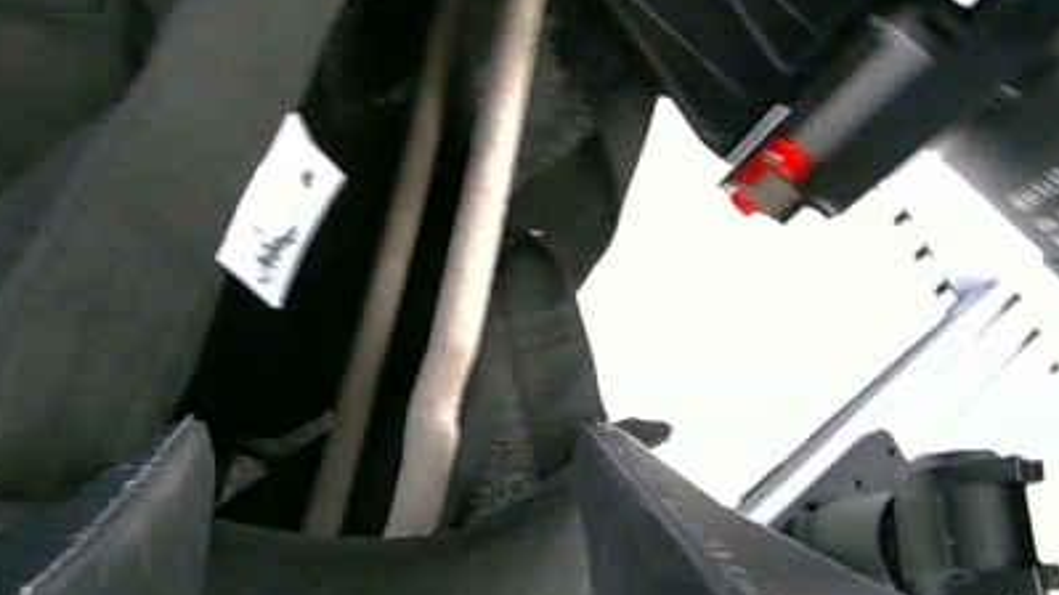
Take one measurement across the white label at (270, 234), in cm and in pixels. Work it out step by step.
True size ~ 3.1 cm
Edges: (245, 285), (315, 145)
Apparent size = sqrt((315 - 245)**2 + (285 - 145)**2) = 157 px
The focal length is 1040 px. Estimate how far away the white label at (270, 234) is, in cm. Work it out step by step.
Distance from the camera = focal length * true size / apparent size = 1040 * 3.1 / 157 = 20.5 cm
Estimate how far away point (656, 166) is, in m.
0.64
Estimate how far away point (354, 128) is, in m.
0.23
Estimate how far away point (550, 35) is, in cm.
23.1
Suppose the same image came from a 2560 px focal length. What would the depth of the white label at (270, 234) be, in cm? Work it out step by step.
Distance from the camera = focal length * true size / apparent size = 2560 * 3.1 / 157 = 50.5 cm
